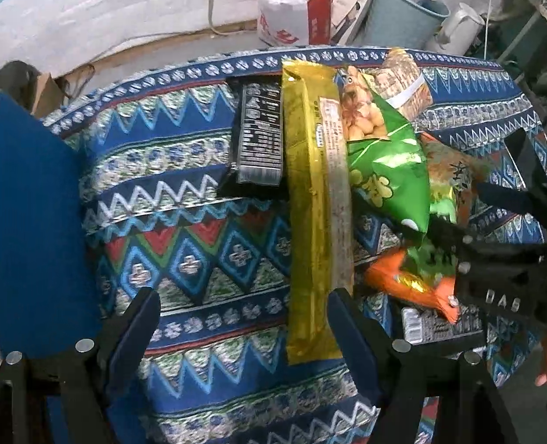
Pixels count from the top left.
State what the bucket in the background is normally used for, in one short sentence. It is normally used for holding or carrying water and other materials.
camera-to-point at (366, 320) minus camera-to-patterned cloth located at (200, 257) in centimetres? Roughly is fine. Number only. -10
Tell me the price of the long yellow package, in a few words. Can't tell from the photo.
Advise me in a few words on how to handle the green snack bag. Grip it gently to avoid crushing it.
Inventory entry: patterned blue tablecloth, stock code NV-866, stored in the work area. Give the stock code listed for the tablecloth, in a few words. NV-866
